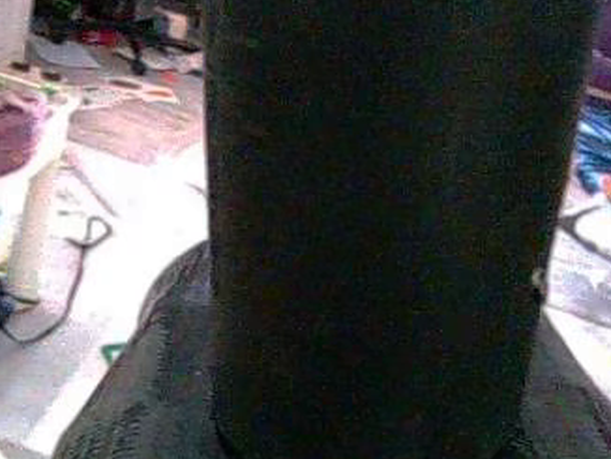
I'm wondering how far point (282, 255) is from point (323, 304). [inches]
0.2 in
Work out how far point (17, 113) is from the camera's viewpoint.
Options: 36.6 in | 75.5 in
36.6 in
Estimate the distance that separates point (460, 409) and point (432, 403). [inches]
0.1 in
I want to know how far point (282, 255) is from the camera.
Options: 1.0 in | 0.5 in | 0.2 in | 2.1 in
2.1 in
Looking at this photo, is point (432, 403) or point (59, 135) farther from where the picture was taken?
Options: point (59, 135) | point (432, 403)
point (59, 135)
